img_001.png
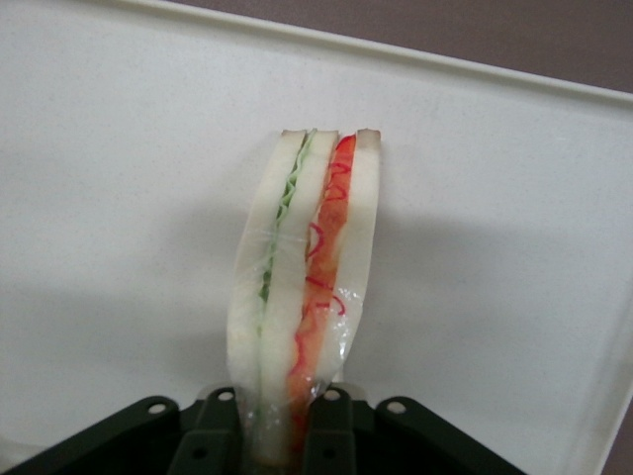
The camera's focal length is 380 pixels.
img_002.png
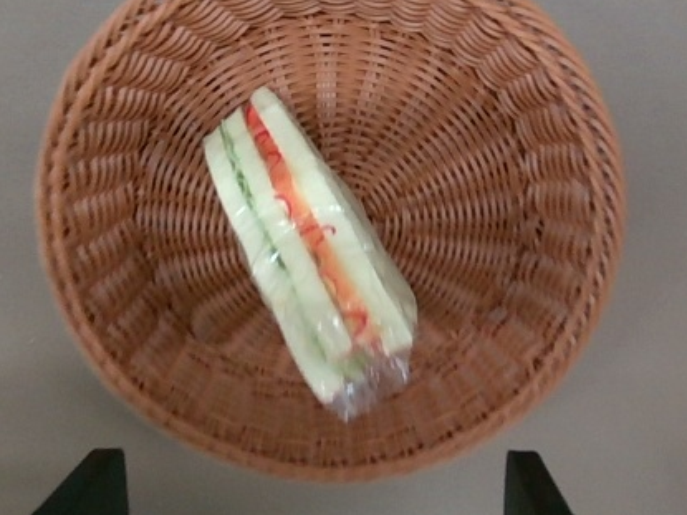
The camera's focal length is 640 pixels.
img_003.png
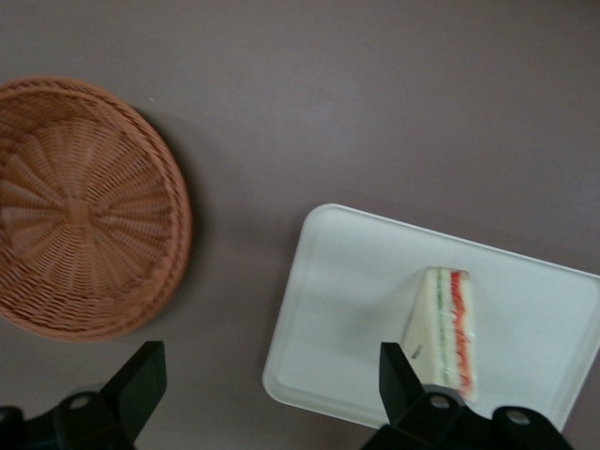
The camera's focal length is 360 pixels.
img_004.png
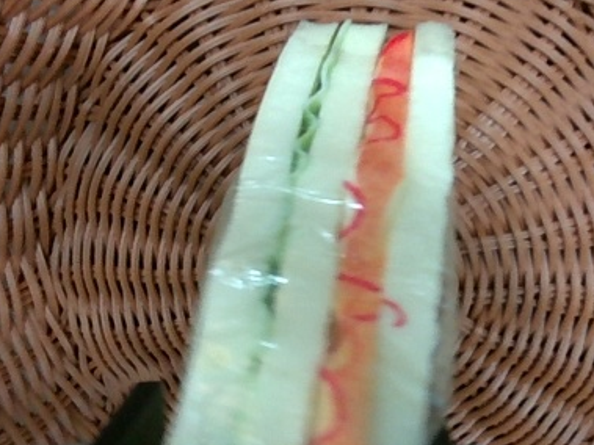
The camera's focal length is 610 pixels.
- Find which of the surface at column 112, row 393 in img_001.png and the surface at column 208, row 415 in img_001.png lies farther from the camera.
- The surface at column 112, row 393 in img_001.png.
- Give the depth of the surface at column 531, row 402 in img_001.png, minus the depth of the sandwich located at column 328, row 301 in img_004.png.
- 99 mm.
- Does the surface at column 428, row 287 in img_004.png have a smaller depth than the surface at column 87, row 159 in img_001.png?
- Yep.
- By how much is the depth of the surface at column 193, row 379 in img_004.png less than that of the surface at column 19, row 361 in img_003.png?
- 365 mm.
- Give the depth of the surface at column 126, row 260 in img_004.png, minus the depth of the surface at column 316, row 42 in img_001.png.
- 39 mm.
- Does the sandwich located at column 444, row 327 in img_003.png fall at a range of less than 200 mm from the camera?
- Nope.
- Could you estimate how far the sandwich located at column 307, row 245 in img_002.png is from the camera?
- 284 mm.
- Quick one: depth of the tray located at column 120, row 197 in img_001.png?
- 194 mm.
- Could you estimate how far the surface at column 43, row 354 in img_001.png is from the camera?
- 213 mm.
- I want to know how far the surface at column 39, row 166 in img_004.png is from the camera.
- 211 mm.
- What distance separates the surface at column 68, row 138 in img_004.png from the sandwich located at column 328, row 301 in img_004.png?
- 129 mm.
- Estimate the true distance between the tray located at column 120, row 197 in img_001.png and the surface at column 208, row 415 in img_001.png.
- 132 mm.
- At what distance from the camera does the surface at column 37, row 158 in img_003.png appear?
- 428 mm.
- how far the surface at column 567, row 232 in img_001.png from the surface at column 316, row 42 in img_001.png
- 163 mm.
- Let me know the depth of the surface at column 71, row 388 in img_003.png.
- 491 mm.
